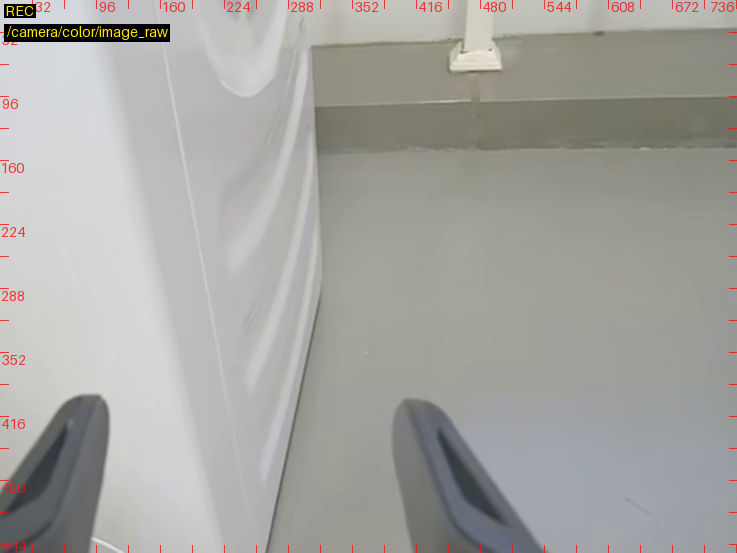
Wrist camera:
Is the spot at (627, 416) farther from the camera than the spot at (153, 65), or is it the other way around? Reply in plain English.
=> The spot at (627, 416) is further.
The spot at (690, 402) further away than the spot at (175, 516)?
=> yes
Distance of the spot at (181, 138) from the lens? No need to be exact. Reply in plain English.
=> The spot at (181, 138) sits about 292 millimeters away.
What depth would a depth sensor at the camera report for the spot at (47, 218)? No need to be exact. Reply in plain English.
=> The camera is 258 millimeters from the spot at (47, 218).
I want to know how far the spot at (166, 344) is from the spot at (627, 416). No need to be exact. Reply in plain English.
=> About 433 millimeters apart.
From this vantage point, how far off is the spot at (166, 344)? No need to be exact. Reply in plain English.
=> 293 millimeters or so.
